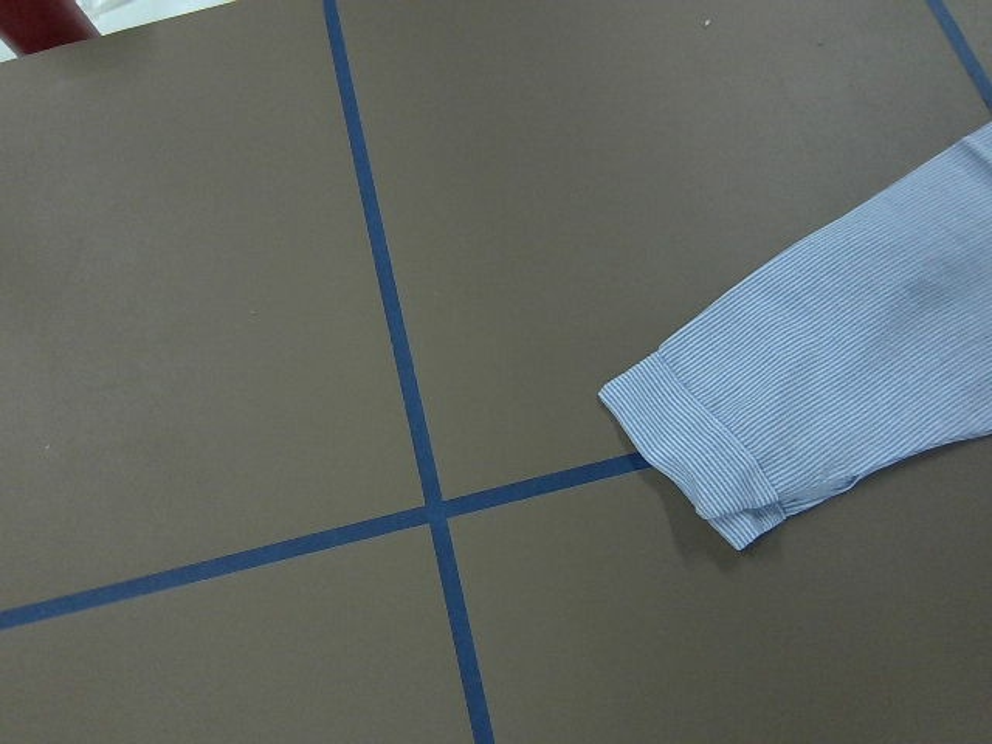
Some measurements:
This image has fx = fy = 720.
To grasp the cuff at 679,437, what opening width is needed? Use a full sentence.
The span of the cuff at 679,437 from edge to edge is 4.1cm.

